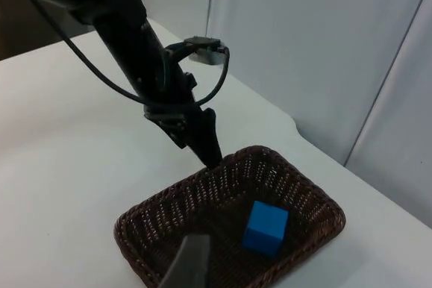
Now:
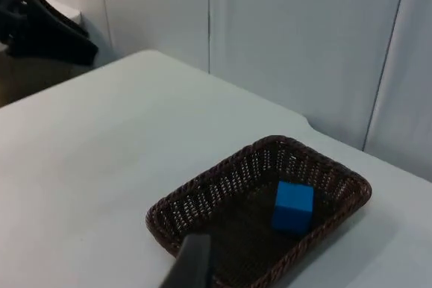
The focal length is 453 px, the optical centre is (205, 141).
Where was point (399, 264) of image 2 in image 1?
out of view
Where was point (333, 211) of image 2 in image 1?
[304, 233]
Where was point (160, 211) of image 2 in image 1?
[129, 220]
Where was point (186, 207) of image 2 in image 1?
[158, 216]
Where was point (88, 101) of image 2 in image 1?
[72, 71]
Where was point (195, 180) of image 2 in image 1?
[170, 188]
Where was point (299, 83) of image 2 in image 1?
[293, 86]
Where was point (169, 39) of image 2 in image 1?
[166, 10]
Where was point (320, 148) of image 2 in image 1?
[303, 157]
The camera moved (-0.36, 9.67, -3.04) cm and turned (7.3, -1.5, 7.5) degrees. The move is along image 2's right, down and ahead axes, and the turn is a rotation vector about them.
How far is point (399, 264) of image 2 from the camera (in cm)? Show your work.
In image 1: out of view, so can't triangulate
Estimated depth ≈ 63.1 cm
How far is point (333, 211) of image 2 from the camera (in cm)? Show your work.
In image 1: (304, 233)
Lens distortion: small
Without the rotation = (304, 233) rotated by (-7.3, 1.5, -7.5) degrees = (336, 280)
Shift in y = 280 − 211 = 69 px
Pixels from centre = 280 − 141 = 139 px
Depth = (focal length × move down − pixels from centre × move ahead) / shift = (453 × 9.67 − 139 × (-3.04)) / 69 = (4380.51 − (-422.56)) / 69 = 4803.07 / 69 = 69.6 cm
